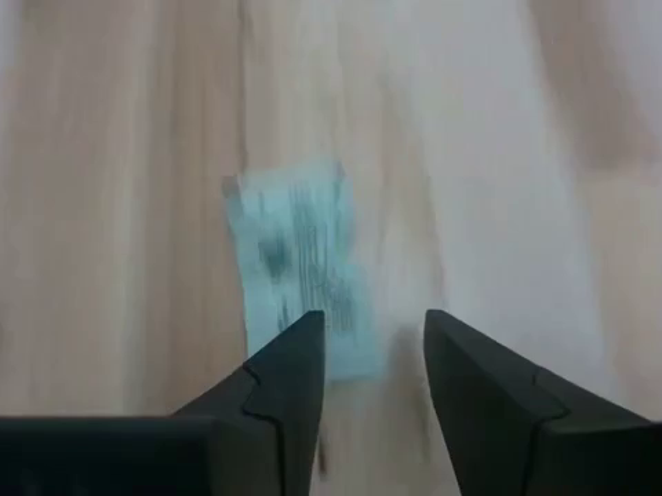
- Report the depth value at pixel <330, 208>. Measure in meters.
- The depth is 0.136 m.
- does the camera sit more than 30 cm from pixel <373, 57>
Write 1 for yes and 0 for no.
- 0
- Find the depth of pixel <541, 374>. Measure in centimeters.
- It's about 7.2 cm away.
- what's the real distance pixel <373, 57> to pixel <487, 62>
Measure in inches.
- It comes to 1.6 in.
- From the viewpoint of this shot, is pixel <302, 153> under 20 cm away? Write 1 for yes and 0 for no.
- 1
